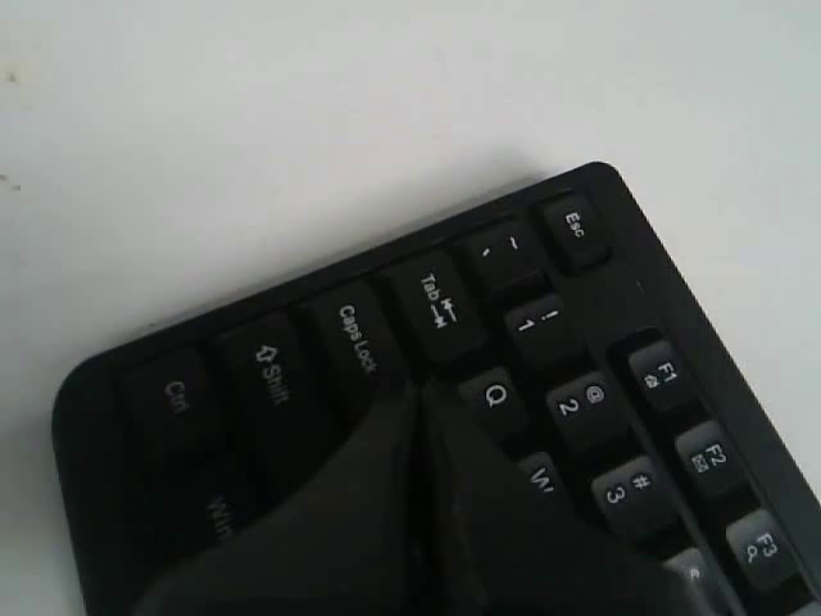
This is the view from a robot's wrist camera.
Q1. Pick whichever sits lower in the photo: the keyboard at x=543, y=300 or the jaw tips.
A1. the jaw tips

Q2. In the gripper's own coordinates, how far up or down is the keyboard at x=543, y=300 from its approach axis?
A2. up: 0.021 m

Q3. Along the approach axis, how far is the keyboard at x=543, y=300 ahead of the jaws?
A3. approx. 0.029 m

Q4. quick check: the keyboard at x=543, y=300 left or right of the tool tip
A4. right

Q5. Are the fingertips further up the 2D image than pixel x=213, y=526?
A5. yes

